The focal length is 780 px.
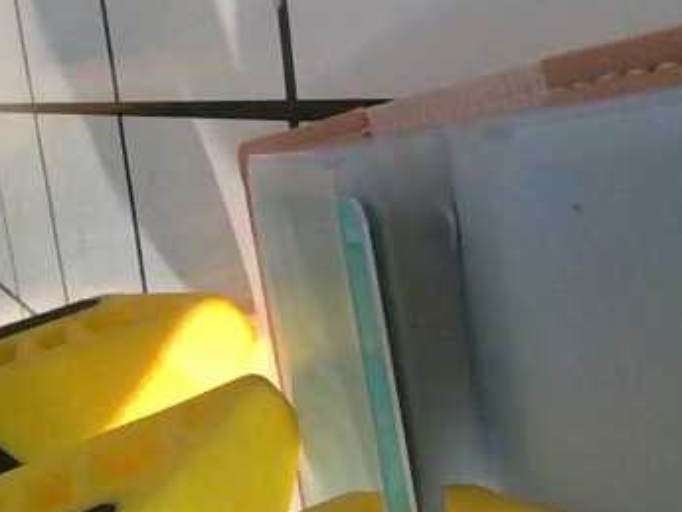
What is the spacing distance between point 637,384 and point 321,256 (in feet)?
0.204

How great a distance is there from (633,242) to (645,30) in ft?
0.076

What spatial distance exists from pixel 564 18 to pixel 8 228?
370 mm

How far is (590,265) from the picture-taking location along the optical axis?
86 millimetres

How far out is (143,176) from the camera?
0.224 metres

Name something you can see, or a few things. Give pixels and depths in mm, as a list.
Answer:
- teal-green card (378, 354): 121 mm

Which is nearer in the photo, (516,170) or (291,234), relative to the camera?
(516,170)

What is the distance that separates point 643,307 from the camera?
81mm

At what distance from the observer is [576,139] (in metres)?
0.085

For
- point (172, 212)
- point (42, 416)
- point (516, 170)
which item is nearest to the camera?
point (516, 170)

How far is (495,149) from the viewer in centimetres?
9.6

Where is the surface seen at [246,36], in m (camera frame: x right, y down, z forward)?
(-0.019, -0.044, 0.158)

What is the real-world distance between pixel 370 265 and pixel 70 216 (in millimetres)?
211

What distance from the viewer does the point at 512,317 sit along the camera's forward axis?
0.323 ft

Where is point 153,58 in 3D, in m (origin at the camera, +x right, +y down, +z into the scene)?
(-0.047, -0.050, 0.201)

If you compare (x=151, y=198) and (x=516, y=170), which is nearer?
(x=516, y=170)

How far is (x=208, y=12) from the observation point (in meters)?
0.169

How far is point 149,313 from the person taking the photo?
0.174 metres
